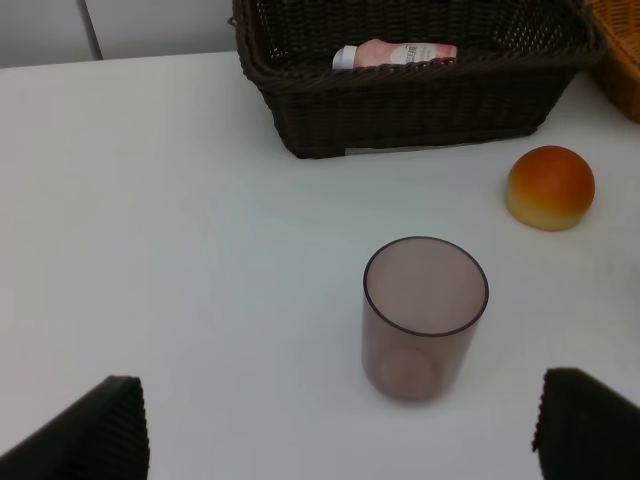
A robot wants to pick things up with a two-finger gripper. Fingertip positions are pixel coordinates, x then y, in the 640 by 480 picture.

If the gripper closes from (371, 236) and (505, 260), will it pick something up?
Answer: No

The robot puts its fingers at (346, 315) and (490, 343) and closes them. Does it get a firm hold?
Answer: Yes

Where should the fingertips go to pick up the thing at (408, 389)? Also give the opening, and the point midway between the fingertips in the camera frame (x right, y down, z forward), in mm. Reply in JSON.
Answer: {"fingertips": [[345, 290], [498, 328]], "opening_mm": 90, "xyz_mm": [59, 42, 357]}

